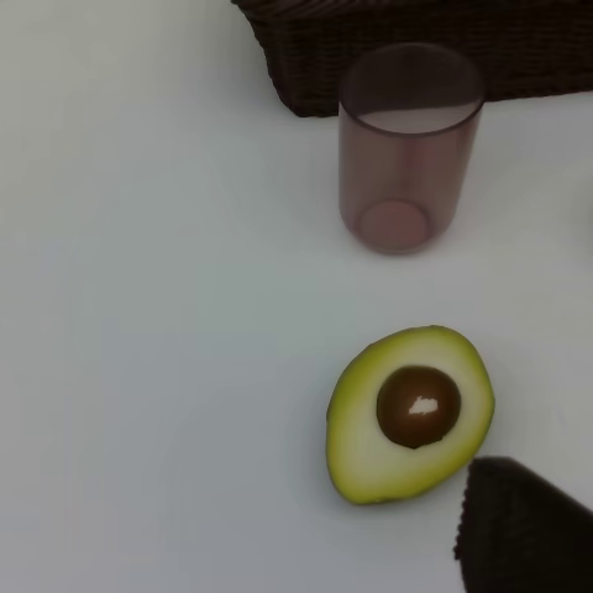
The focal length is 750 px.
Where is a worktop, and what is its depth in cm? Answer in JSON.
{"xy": [74, 247], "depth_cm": 41.1}
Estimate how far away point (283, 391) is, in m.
0.349
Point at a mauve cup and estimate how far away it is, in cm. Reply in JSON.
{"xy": [410, 148], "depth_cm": 31.7}
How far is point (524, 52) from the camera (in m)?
0.403
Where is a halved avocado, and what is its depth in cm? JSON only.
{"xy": [410, 415], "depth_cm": 28.9}
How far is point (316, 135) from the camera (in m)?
0.441
